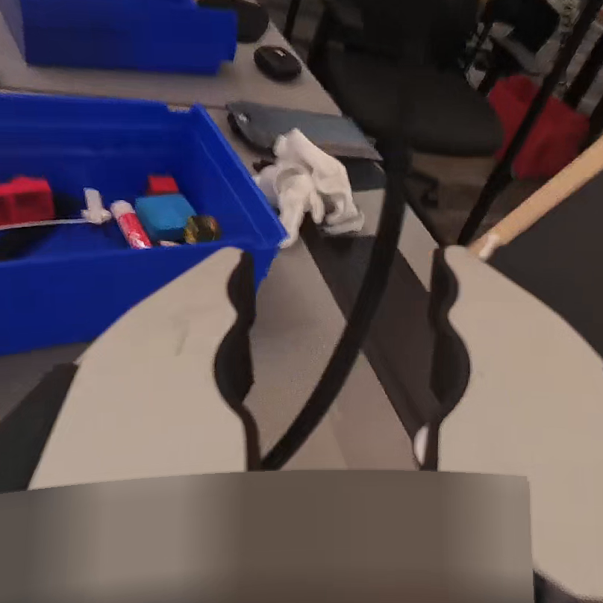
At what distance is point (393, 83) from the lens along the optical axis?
67.04 inches

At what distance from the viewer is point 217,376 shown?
0.092 meters

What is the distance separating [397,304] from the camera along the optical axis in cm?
62.8

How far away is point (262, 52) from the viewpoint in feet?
3.209

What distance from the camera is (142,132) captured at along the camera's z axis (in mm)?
598

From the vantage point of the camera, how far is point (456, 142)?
1.557m

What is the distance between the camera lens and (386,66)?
1.789 m
